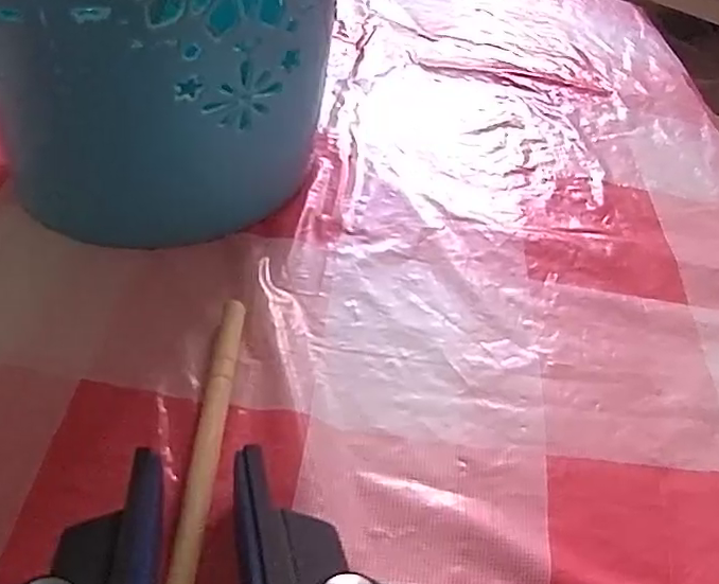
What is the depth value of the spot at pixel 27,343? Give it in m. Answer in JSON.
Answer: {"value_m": 0.145}
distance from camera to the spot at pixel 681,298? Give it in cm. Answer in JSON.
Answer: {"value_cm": 18.6}
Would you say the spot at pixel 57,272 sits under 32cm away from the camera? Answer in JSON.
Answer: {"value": true}
